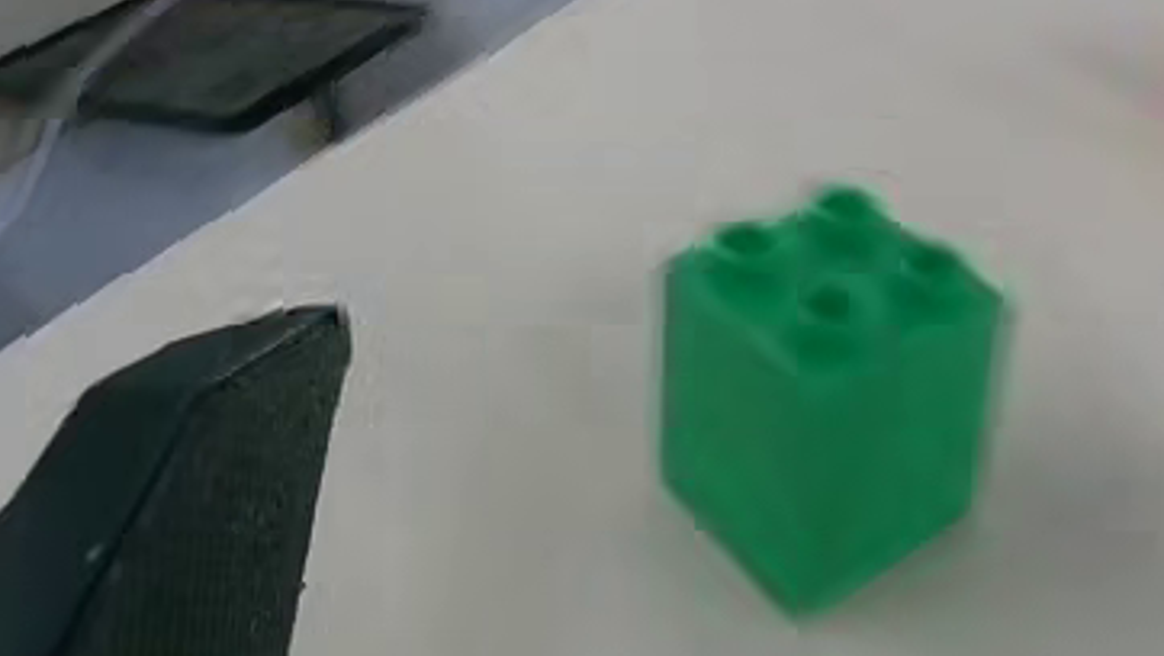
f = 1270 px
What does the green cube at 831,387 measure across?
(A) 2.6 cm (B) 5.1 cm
B
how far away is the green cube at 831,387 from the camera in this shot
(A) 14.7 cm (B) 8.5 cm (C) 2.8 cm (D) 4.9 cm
A
